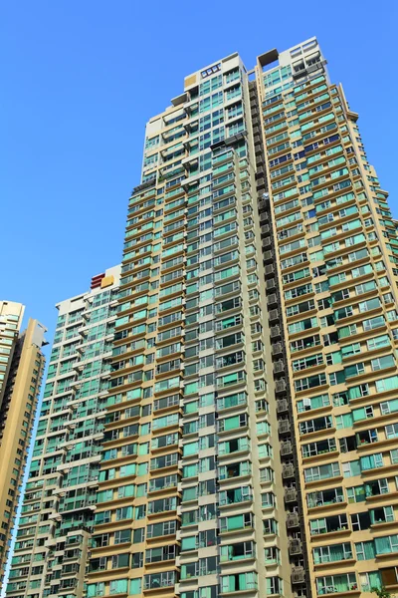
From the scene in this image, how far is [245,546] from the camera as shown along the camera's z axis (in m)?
48.5

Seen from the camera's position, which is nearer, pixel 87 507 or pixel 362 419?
pixel 362 419

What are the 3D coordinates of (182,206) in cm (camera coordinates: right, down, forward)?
(-215, -1203, 7956)

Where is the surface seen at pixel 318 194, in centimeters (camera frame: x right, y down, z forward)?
(1368, -1186, 6944)

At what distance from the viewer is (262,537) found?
4981cm

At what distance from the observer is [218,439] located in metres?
55.8

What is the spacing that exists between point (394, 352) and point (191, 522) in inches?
921

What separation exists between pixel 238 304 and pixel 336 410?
50.8 feet

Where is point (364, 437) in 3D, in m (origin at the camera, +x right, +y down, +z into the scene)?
(13.84, 11.51, 50.84)

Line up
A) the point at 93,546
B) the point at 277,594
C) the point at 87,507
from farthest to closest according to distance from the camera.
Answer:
the point at 87,507
the point at 93,546
the point at 277,594

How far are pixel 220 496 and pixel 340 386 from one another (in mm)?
14574

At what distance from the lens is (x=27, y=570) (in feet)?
259

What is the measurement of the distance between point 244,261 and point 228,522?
29321mm

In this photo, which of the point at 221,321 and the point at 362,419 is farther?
the point at 221,321

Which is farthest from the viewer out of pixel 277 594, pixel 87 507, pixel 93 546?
pixel 87 507

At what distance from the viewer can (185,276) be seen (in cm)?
7219

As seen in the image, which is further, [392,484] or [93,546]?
[93,546]

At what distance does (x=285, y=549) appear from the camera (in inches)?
2003

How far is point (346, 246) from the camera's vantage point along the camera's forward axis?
63.2 meters

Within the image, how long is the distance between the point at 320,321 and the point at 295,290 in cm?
545

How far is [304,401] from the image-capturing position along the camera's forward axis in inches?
2215

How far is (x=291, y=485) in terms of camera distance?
182ft

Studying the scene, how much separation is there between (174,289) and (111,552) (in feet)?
96.7
